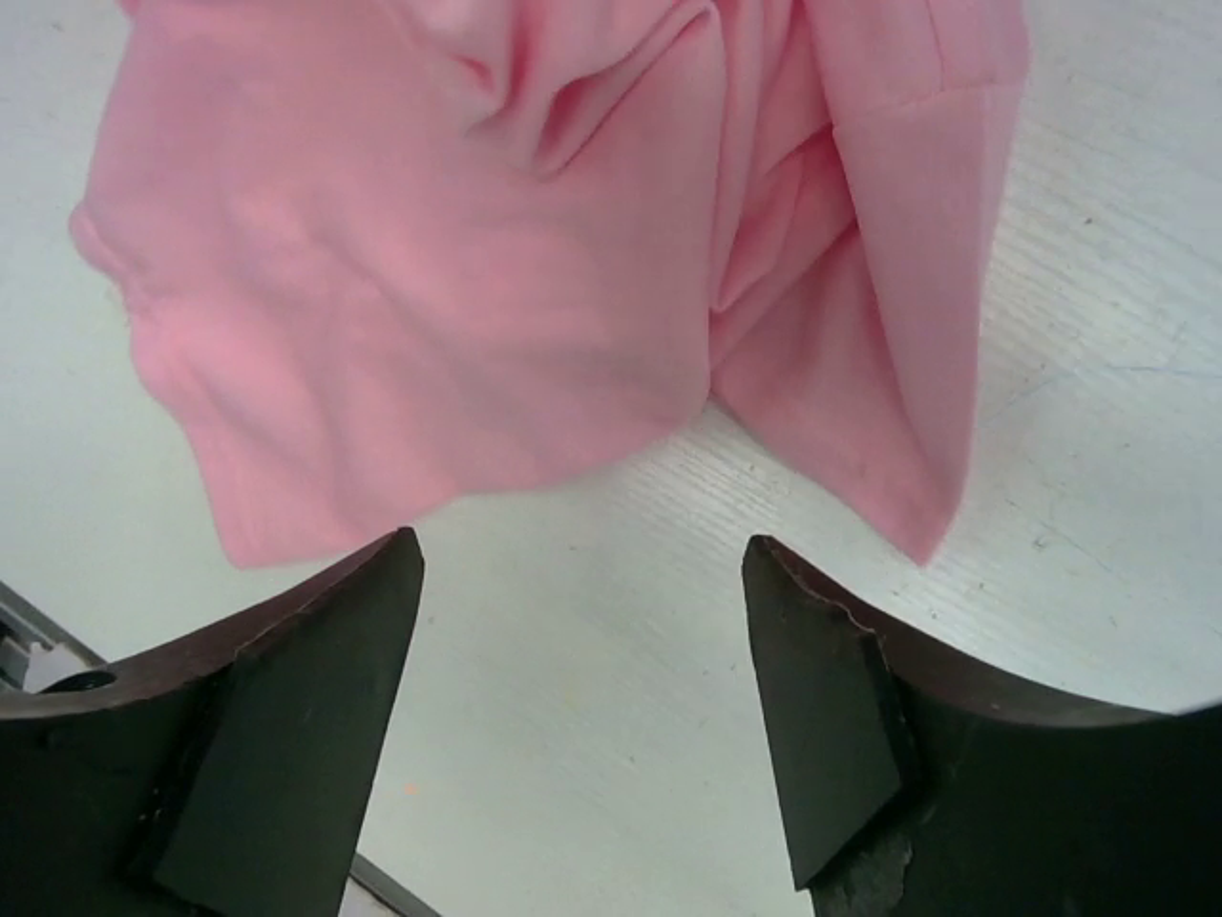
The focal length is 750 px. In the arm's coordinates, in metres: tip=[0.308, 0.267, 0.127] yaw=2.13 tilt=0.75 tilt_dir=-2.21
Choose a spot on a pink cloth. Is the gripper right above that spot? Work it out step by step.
Pink cloth: pixel (434, 249)
Spot straight below the gripper: (692, 460)
Error right in the image ≈ -0.092 m
Error up in the image ≈ 0.068 m
Image right, in the arm's axes = (cos(yaw), sin(yaw)) = (cos(2.13), sin(2.13)) = (-0.531, 0.848)
Image up, in the arm's axes = (-sin(yaw), cos(yaw)) = (-0.848, -0.531)
Move = error right × image right + error up × image up = -0.092 × (-0.531, 0.848) + 0.068 × (-0.848, -0.531) = (-0.009, -0.114) m
Target = tip + move = (0.308, 0.267) + (-0.009, -0.114) = (0.299, 0.153) m
Length of the move = √((-0.009)² + (-0.114)²) = 0.114 m
Lined up (within 0.02 m)? 0.114 ≥ 0.02, so no
